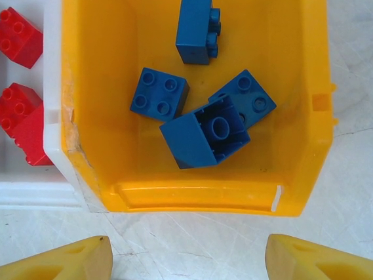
Measured against the claw, the orange plastic bin at 89,125 lies left.
The orange plastic bin at 89,125 appears at a camera distance of thirteen centimetres.
